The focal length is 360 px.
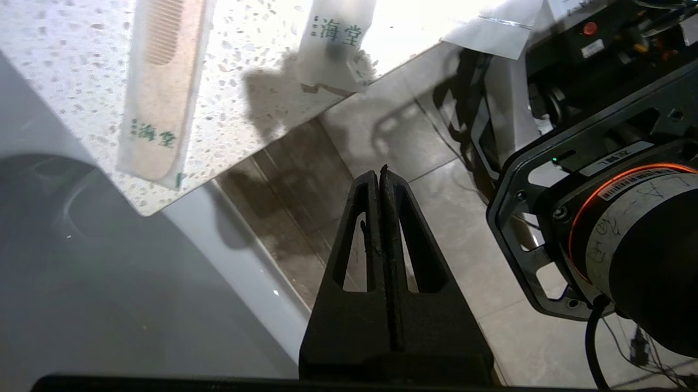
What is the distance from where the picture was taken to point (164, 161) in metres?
0.20

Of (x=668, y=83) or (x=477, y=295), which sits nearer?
(x=668, y=83)

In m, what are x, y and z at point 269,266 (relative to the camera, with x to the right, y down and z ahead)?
(-0.117, 0.092, 0.509)

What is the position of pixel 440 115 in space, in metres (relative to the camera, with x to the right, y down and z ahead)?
(0.256, -0.247, 1.015)

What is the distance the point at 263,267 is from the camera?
0.50 m

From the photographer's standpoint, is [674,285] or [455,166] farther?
[455,166]

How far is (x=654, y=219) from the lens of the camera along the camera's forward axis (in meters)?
0.17

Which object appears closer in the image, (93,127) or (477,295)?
(93,127)

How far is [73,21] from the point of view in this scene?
178 mm

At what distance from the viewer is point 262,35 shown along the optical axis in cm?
18.1

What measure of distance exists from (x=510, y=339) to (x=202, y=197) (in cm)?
135.7

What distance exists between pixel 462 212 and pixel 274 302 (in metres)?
0.80

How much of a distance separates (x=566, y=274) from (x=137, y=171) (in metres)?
0.29

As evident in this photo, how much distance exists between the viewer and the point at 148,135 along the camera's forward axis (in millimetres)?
197

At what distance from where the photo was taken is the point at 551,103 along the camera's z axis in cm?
81.1

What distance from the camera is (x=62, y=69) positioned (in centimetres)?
18.7

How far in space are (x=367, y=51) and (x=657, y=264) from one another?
17.2cm

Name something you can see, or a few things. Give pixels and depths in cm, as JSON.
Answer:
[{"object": "wrapped comb", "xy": [158, 87], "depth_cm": 18.8}]
